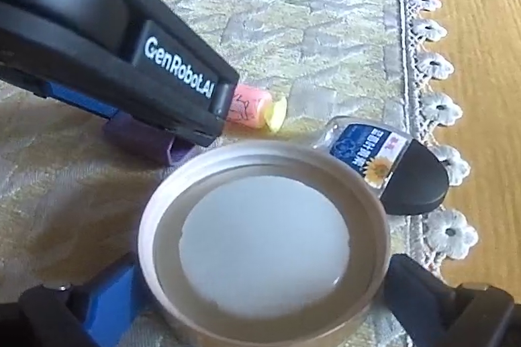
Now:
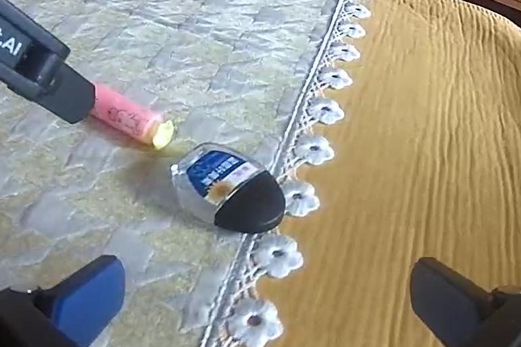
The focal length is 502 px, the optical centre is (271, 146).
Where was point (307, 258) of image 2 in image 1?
[479, 232]
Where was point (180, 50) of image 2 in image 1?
[252, 18]
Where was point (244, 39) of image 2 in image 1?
out of view
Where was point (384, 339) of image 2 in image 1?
out of view
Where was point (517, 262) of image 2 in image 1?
out of view
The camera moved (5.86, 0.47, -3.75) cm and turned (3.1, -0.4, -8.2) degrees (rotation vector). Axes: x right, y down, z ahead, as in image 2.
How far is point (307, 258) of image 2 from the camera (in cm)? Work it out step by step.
Same point in image 1: (479, 232)
Lens distortion: too large to triangulate
Estimated depth ~ 21.1 cm
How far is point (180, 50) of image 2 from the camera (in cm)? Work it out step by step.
Same point in image 1: (252, 18)
Lens distortion: small
With the camera's turn undone = (252, 18) rotated by (-3.1, 0.4, 8.2) degrees = (272, 45)
Disparity in x = 272 - 180 = 92 px
Pixels from centre = 272 - 271 = 1 px
Depth = (focal length * move right - pixels from centre * move ahead) / disparity = (502 * 5.86 - 1 * (-3.75)) / 92 = (2941.72 - (-3.75)) / 92 = 2945.47 / 92 = 32.0 cm
